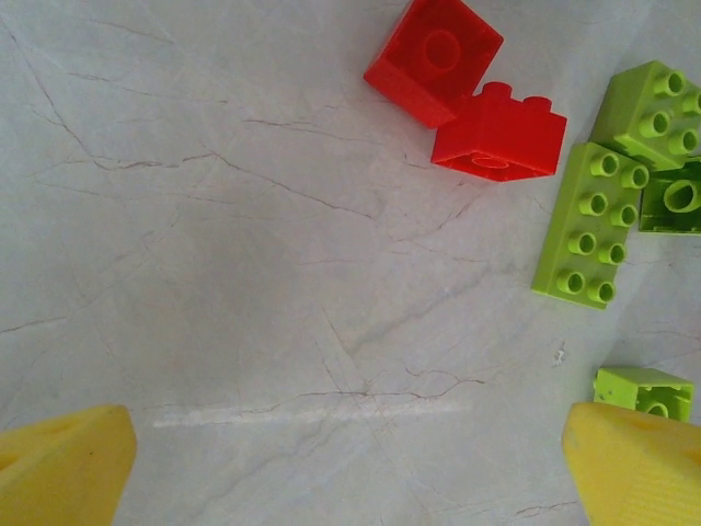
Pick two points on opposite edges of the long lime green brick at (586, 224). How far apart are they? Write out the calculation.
Physical size ≈ 3.3 cm
Endpoints: (552, 214), (628, 236)
Size in pixels = √((628 - 552)² + (236 - 214)²) = 79 px
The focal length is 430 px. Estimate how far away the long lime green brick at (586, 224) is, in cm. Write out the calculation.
Depth = focal length · physical size / size in pixels = 430 · 3.3 / 79 = 18.0 cm
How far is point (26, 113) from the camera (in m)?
0.128
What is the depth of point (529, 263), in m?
0.178
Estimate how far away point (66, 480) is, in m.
0.072
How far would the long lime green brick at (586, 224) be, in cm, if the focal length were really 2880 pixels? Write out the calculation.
Depth = focal length · physical size / size in pixels = 2880 · 3.3 / 79 = 120.3 cm
